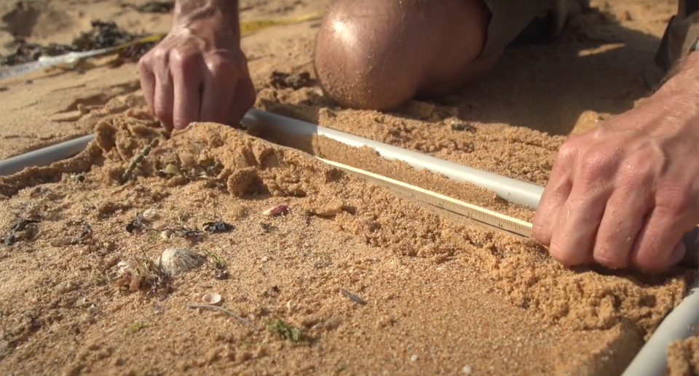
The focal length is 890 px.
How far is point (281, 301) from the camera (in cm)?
52.3
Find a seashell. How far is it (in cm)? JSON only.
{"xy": [179, 260], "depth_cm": 55.8}
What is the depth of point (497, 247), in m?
0.562
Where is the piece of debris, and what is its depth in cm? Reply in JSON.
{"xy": [225, 312], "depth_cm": 51.7}
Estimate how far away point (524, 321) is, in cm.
50.7
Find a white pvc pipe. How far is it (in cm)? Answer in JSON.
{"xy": [409, 157], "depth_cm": 65.6}
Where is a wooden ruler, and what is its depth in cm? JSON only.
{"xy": [442, 201], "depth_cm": 61.6}
